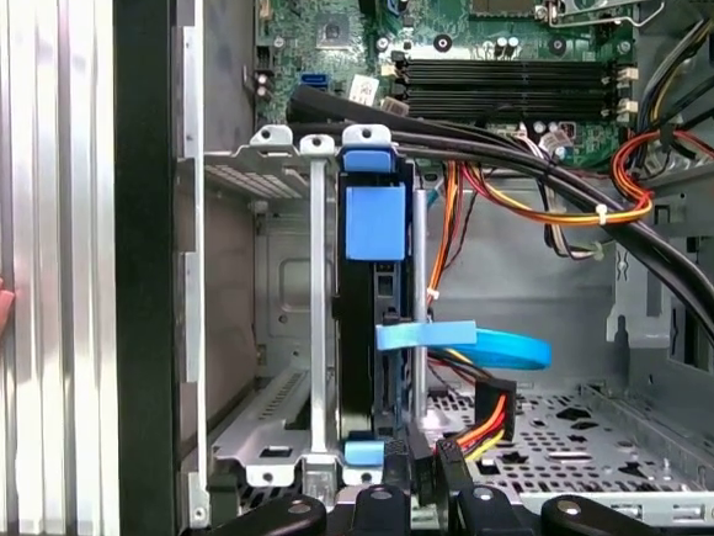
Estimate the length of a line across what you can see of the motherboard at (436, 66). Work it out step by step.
Actual span ≈ 22.9 cm
Endpoints: (256, 66), (619, 66)
Span in the image = 619 - 256 = 363 px
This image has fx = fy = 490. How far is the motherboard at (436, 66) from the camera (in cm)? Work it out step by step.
Distance = focal length × actual span / span in the image = 490 × 22.9 / 363 = 30.9 cm
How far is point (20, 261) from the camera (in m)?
0.33
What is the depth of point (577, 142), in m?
0.32
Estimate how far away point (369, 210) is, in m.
0.18
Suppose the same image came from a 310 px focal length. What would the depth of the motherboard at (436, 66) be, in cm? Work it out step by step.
Distance = focal length × actual span / span in the image = 310 × 22.9 / 363 = 19.6 cm
